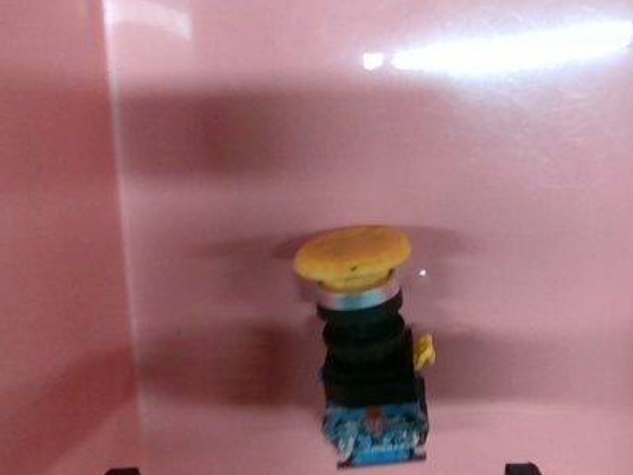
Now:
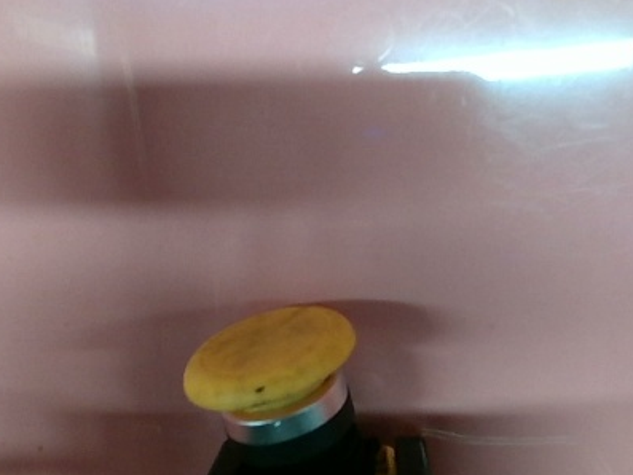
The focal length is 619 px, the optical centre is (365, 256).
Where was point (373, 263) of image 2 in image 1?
[424, 193]
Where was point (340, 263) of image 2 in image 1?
[400, 194]
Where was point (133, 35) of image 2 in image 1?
[260, 34]
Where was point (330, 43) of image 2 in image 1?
[397, 40]
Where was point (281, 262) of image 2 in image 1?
[359, 193]
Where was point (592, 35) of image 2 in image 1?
[575, 34]
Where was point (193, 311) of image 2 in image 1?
[295, 230]
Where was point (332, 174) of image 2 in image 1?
[396, 130]
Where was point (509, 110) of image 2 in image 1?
[519, 86]
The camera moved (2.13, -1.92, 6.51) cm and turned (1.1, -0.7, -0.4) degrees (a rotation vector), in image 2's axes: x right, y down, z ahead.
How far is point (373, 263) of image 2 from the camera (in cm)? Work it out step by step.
Match in image 1: (424, 193)
Lens distortion: small
With the camera's turn undone = (424, 193) rotated by (-1.1, 0.7, 0.4) degrees = (432, 205)
Disparity in x = 432 - 373 = 59 px
Pixels from centre = 432 - 365 = 67 px
Depth = (focal length · move right - pixels from centre · move ahead) / disparity = (619 · 2.13 - 67 · 6.51) / 59 = (1318.47 - 436.17) / 59 = 882.3 / 59 = 15.0 cm
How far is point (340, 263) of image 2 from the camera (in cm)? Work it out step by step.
Match in image 1: (400, 194)
Lens distortion: small
With the camera's turn undone = (400, 194) rotated by (-1.1, 0.7, 0.4) degrees = (408, 206)
Disparity in x = 408 - 340 = 68 px
Pixels from centre = 408 - 365 = 43 px
Depth = (focal length · move right - pixels from centre · move ahead) / disparity = (619 · 2.13 - 43 · 6.51) / 68 = (1318.47 - 279.93) / 68 = 1038.54 / 68 = 15.3 cm
